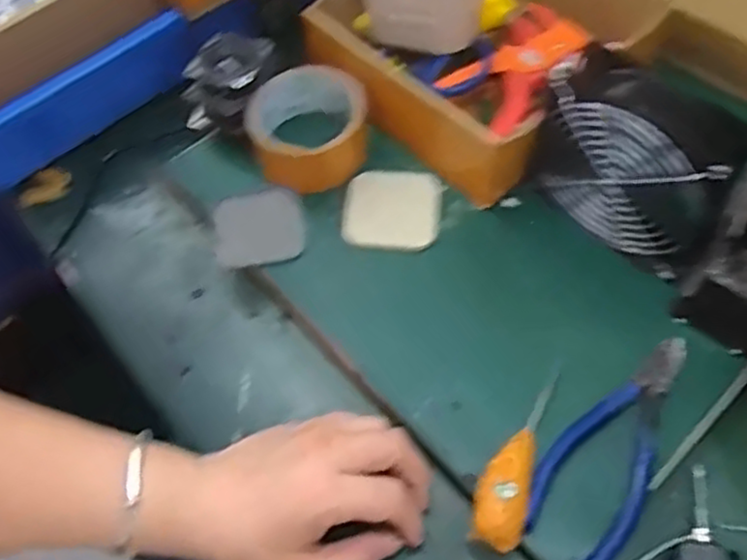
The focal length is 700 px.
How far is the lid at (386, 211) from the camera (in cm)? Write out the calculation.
Opposite edges: (342, 211), (441, 211)
Actual span ≈ 7.4 cm
Span in the image = 441 - 342 = 99 px
Distance = focal length · actual span / span in the image = 700 · 7.4 / 99 = 52.3 cm
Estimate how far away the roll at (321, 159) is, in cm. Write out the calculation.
Opposite edges: (305, 64), (305, 194)
Actual span ≈ 10.0 cm
Span in the image = 194 - 64 = 130 px
Distance = focal length · actual span / span in the image = 700 · 10.0 / 130 = 53.8 cm
